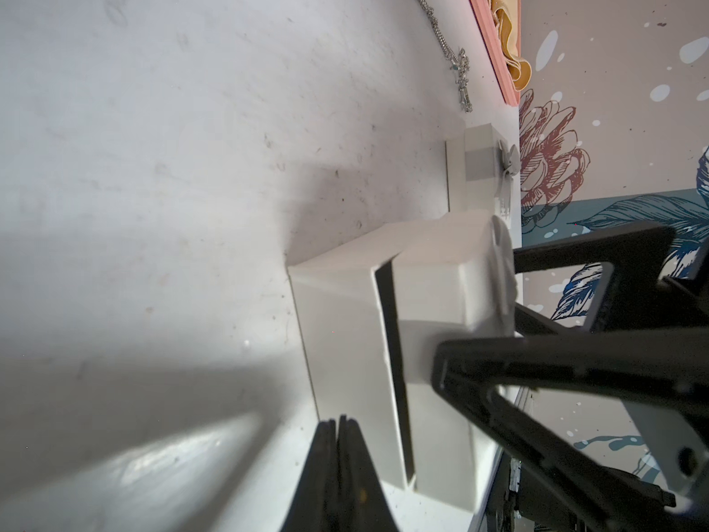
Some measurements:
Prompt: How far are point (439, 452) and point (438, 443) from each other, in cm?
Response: 0.3

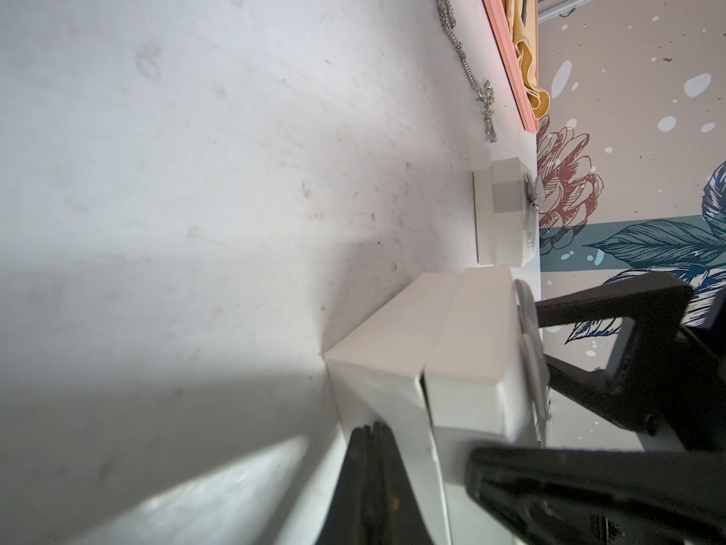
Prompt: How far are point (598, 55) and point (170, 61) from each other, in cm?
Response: 78.5

